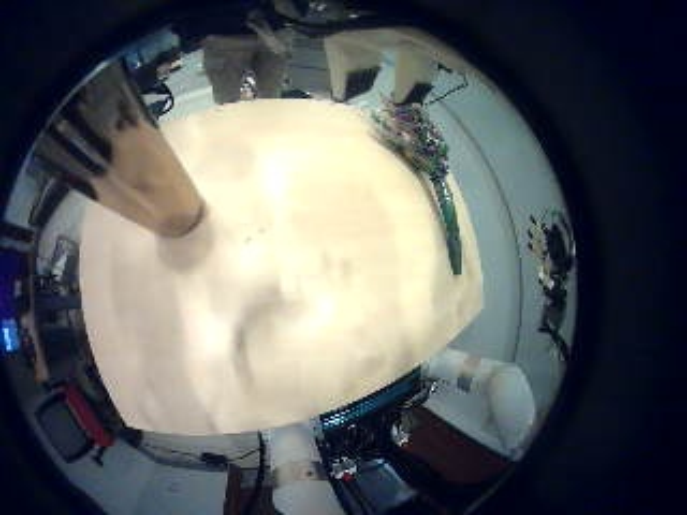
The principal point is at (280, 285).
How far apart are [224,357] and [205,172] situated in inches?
12.83

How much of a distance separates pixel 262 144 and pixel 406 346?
51.4 centimetres

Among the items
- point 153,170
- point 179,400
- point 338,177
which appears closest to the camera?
point 153,170

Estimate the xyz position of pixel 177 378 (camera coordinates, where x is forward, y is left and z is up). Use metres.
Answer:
(0.226, 0.182, -0.163)

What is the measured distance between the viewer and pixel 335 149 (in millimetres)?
273

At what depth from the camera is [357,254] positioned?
10.59 inches

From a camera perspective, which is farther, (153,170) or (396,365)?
(396,365)

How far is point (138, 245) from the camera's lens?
0.728ft

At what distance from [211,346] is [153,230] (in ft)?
0.666

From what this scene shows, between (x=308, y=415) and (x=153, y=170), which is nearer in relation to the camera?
(x=153, y=170)

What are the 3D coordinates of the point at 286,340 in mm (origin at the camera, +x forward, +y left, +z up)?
(250, -8, -87)

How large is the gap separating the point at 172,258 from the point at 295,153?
0.299 meters

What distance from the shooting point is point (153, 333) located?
223 mm

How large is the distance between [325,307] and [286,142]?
0.335 meters

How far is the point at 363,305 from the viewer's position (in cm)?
26.8

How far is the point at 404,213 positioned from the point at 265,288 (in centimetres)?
35.0

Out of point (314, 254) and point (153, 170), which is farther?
point (314, 254)

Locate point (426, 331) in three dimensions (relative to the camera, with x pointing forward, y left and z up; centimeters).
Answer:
(28.6, -33.7, -10.7)

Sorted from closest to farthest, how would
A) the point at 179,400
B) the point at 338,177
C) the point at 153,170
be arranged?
1. the point at 153,170
2. the point at 179,400
3. the point at 338,177

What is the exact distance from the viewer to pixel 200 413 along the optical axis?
22.8 cm

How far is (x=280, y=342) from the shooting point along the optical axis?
0.249 m

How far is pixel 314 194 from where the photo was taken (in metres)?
0.262

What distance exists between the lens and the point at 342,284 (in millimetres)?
264
